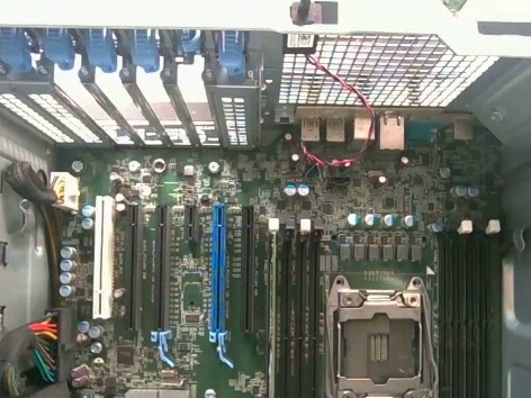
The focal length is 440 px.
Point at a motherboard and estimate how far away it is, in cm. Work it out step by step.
Position in the image: (259, 292)
Edges: (78, 316), (498, 313)
Size in pixels = √((498 - 78)² + (316 - 313)²) = 420 px
Real size ≈ 30.8 cm
Depth = focal length · real size / size in pixels = 440 · 30.8 / 420 = 32.3 cm
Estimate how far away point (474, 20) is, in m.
0.193
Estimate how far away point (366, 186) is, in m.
0.328
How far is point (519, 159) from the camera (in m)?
0.304
